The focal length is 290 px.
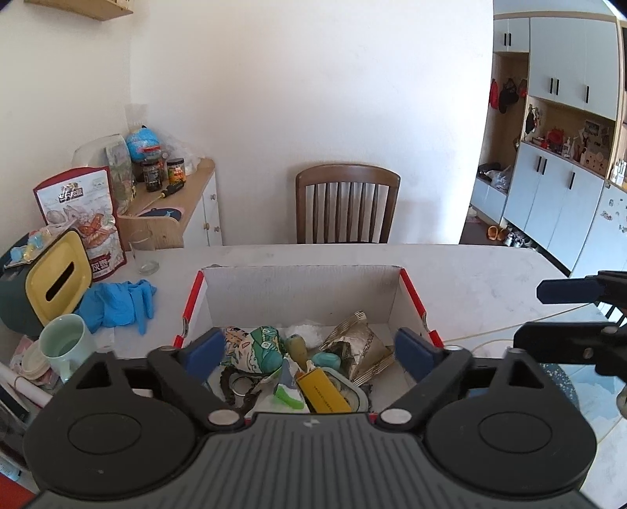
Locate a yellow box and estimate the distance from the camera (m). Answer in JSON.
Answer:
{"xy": [323, 394], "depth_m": 0.283}

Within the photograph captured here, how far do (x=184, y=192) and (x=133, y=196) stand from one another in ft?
0.588

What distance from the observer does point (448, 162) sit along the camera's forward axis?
1.283 metres

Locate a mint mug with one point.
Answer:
(67, 347)

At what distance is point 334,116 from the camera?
3.618 feet

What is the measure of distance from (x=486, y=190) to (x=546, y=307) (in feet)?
8.754

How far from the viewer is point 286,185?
4.051 ft

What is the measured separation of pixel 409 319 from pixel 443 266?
0.302m

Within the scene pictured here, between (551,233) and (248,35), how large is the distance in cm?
254.1

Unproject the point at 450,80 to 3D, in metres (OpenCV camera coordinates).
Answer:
(0.641, -0.828, 1.050)

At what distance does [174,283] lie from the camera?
51.8cm

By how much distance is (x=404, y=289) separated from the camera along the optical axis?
1.253ft

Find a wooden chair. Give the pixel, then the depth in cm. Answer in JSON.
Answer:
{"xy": [347, 204], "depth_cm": 126.4}

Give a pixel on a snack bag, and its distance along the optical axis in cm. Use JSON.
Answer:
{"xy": [82, 215], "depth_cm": 43.6}

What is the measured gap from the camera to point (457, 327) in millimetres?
449

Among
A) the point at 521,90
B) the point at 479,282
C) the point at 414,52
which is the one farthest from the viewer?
the point at 521,90

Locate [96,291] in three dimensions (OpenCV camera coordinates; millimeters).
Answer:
(-367, 52, 405)

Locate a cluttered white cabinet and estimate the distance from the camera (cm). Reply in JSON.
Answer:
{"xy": [188, 204], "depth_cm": 78.4}

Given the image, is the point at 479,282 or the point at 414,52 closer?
the point at 479,282

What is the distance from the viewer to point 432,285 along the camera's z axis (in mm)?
548

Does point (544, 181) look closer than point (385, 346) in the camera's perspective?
No

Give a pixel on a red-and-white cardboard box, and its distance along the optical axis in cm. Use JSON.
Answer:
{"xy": [298, 290], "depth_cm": 40.7}

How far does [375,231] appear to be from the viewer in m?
1.338
